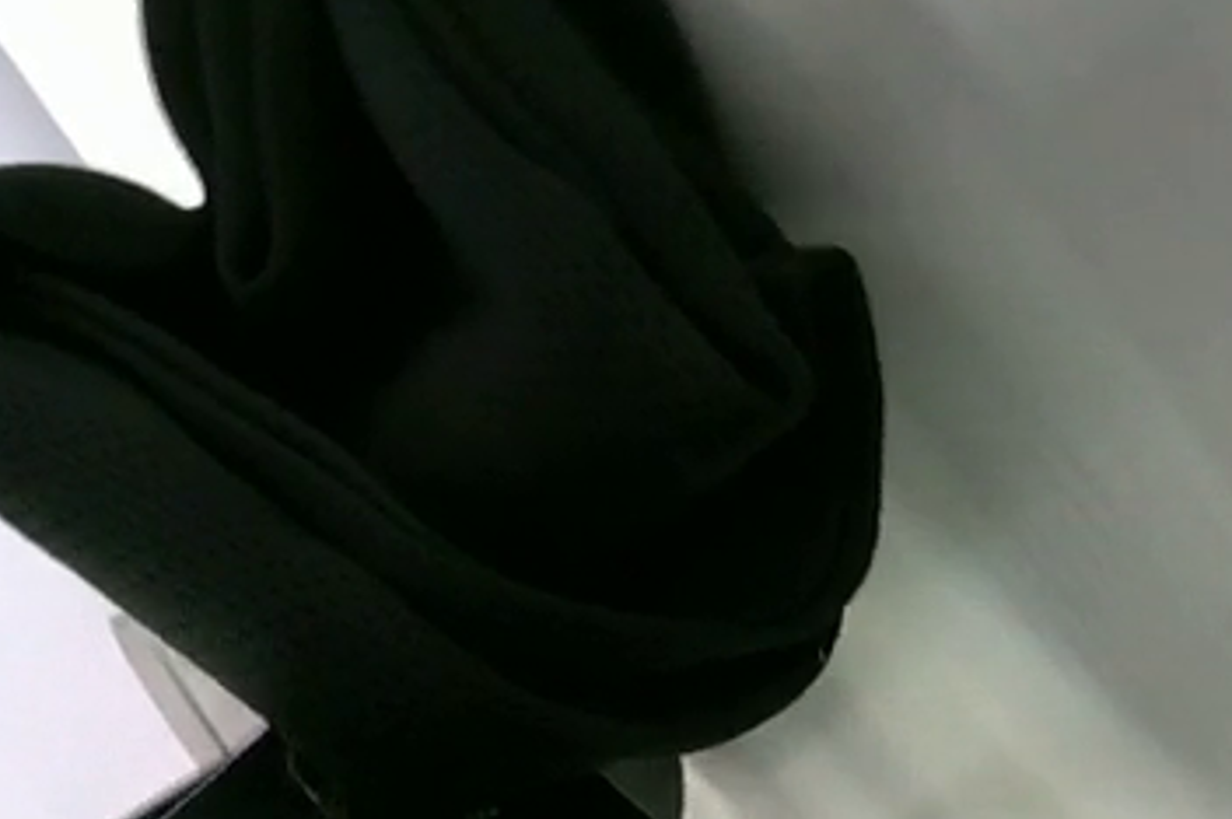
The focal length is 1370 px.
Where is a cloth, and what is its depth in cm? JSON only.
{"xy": [467, 428], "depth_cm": 9.8}
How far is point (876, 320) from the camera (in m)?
0.110
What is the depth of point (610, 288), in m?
0.090
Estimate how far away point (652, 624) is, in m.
0.095
